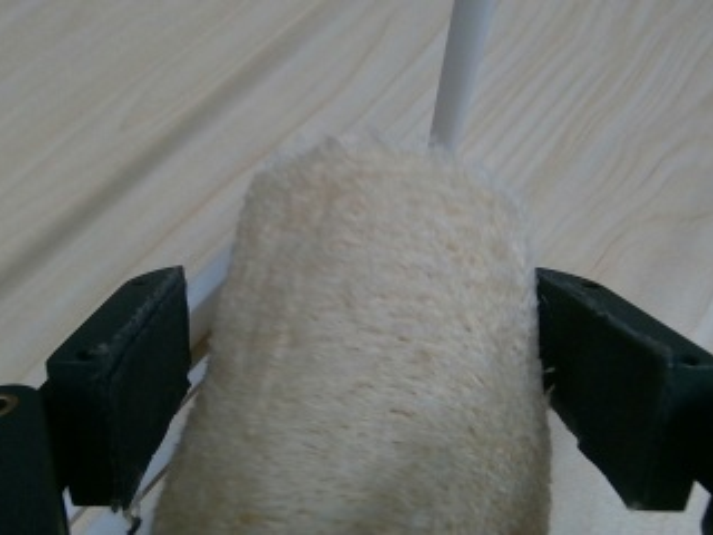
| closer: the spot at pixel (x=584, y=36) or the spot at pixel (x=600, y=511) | spot at pixel (x=600, y=511) |
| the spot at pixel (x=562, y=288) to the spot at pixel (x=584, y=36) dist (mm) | 150 |
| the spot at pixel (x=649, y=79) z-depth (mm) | 184 |
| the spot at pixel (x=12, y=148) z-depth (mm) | 170 |
